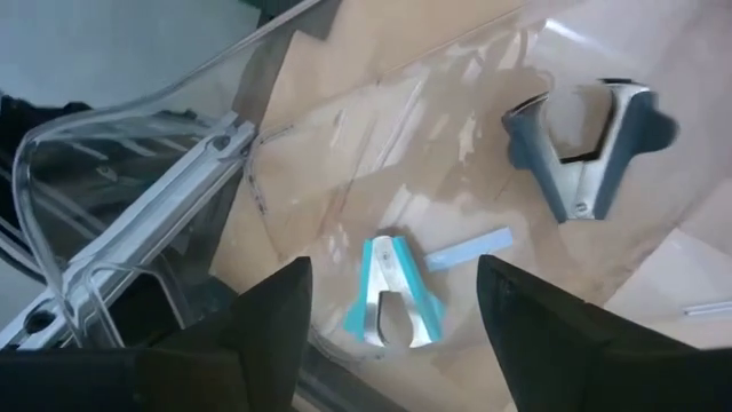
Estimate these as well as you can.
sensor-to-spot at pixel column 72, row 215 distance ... 25.5 cm
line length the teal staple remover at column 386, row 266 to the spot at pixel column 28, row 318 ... 16.2 cm
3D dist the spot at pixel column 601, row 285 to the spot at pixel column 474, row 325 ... 6.2 cm
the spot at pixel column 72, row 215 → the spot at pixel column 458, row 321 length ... 26.4 cm
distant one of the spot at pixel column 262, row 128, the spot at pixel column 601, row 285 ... The spot at pixel column 262, row 128
